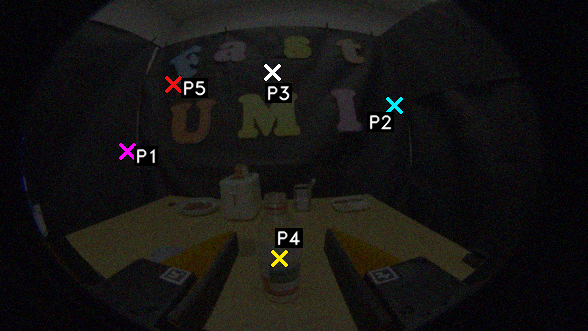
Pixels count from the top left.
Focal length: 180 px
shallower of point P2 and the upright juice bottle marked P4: upright juice bottle marked P4
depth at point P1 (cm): 80.7
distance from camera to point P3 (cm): 97.8
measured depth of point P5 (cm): 97.5
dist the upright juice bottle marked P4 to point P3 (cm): 112.9
